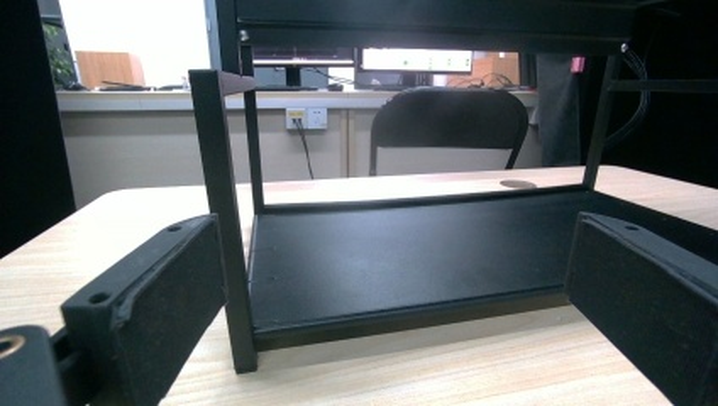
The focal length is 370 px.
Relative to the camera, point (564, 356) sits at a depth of 23 centimetres.
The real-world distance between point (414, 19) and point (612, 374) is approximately 31 centimetres.
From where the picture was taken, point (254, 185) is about 41 centimetres away.
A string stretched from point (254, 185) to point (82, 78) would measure 386 centimetres.
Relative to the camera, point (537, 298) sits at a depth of 26 centimetres.
